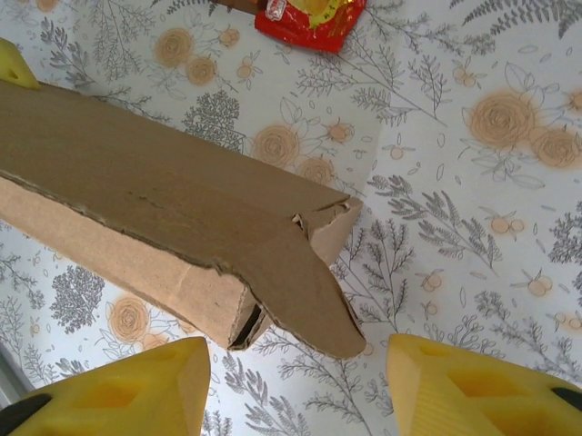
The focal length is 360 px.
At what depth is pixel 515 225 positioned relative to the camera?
9.72 inches

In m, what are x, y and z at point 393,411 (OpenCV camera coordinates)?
(0.071, 0.137, 0.249)

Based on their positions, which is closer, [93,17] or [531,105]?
[531,105]

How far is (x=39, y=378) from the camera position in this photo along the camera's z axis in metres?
0.320

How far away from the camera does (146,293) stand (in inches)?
5.29

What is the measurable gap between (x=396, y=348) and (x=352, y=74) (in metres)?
0.253

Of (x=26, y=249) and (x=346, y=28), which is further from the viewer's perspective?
(x=26, y=249)

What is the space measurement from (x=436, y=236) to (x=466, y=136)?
78 mm

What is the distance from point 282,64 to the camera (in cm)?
30.5

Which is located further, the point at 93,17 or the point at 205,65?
the point at 93,17

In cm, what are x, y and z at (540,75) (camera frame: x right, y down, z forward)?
(18.0, -10.4, 25.6)

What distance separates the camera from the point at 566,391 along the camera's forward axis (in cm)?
6.2

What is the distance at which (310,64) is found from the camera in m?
0.299

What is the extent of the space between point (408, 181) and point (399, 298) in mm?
87

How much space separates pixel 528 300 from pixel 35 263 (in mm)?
420

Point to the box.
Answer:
[137,200]

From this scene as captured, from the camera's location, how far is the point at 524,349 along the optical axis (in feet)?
0.773

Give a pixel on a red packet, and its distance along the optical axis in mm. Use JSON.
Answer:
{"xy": [310, 23], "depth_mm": 290}

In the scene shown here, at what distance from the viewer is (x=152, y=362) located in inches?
2.97
